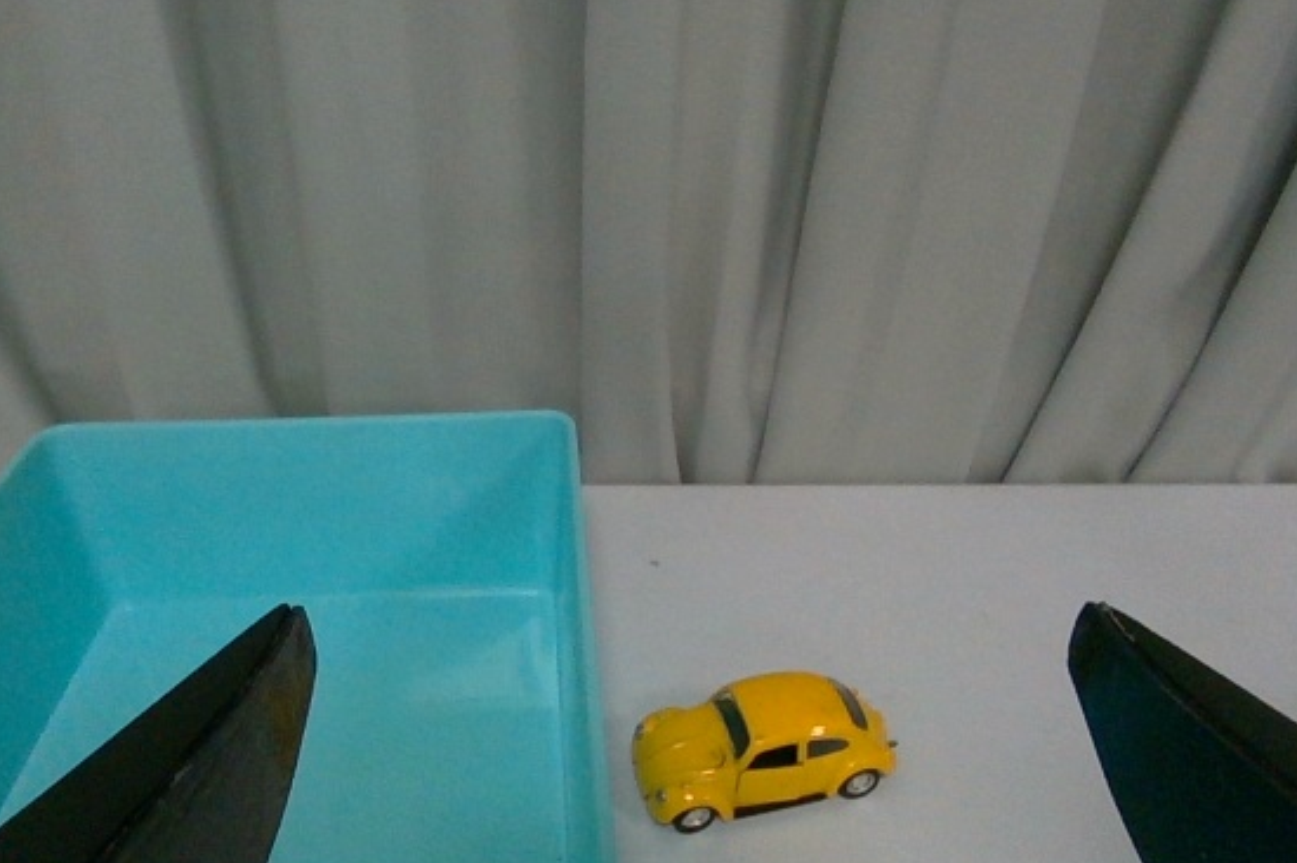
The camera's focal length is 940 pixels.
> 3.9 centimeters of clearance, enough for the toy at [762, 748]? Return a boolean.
false
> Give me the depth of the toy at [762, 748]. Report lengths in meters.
0.360 meters
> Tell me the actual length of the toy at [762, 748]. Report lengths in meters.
0.103 meters
